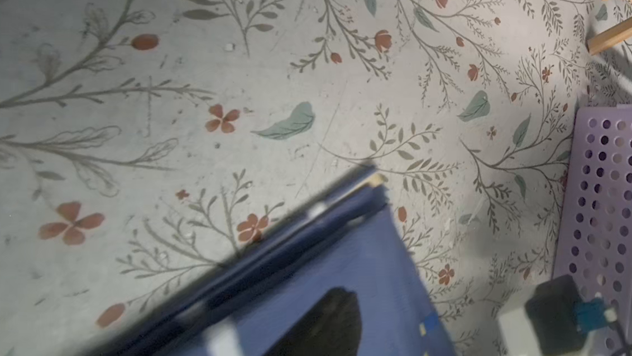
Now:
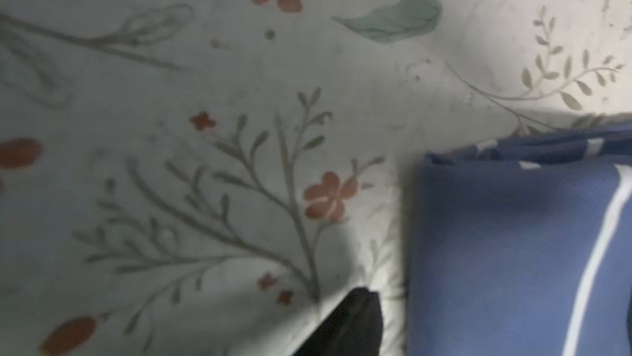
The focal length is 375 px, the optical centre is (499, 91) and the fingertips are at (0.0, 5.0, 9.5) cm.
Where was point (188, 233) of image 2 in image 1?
[173, 254]
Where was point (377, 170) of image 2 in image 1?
[280, 210]
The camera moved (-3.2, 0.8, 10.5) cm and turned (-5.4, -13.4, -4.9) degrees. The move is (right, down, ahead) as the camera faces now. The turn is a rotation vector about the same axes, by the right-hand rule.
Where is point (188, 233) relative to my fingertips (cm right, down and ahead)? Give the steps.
Same point in image 1: (173, 254)
Lens distortion: small
Corrected for the turn = (173, 254) rotated by (5.4, 13.4, 4.9) degrees = (301, 173)
Parallax in x = 301 - 188 = 113 px
Pixels from centre = 301 - 499 = -198 px
Depth = (focal length × move right - pixels from centre × move ahead) / parallax = (375 × (-3.2) - (-198) × 10.5) / 113 = (-1200 - (-2079)) / 113 = 879 / 113 = 7.8 cm
Right of the camera ≈ -6.5 cm
Down from the camera ≈ 2.8 cm
From the fingertips = (right, down, depth) - fingertips = (-6.5, 2.8, 7.8) - (0.0, 5.0, 9.5) = (-6.5, -2.2, -1.7) cm
Would the fingertips close on that exact spot? no
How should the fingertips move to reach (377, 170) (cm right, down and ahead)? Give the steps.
Same point in image 1: (280, 210)
Lens distortion: small, but non-square pixels can throw off triangulation
Depth by eye ≈ 10.1 cm
Right of the camera = (x - centre x) × depth / focal length = (377 - 499) × 10.1 / 375 = -3.3 cm
Down from the camera = (y - centre y) × depth / focal length = (170 - 91) × 10.1 / 375 = 2.1 cm
From the fingertips = (right, down, depth) - fingertips = (-3.3, 2.1, 10.1) - (0.0, 5.0, 9.5) = (-3.3, -2.9, 0.6) cm
Would the fingertips close on that exact spot? no
